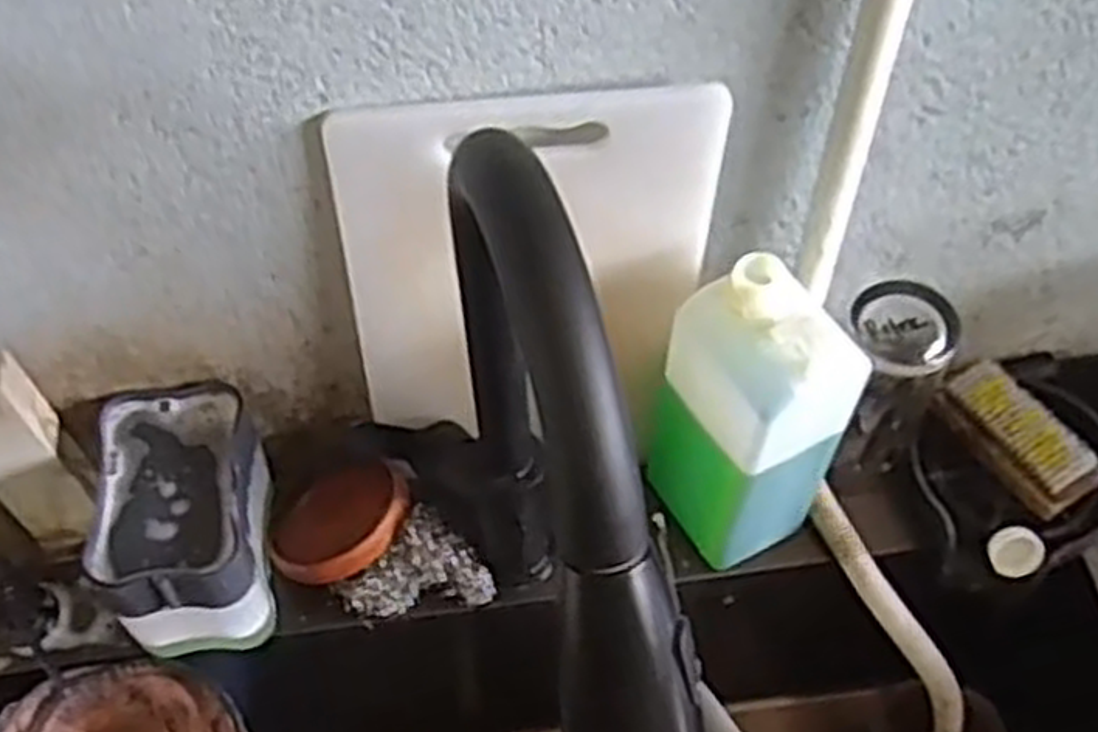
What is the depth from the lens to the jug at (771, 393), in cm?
64.7
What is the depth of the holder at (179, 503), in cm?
70.2
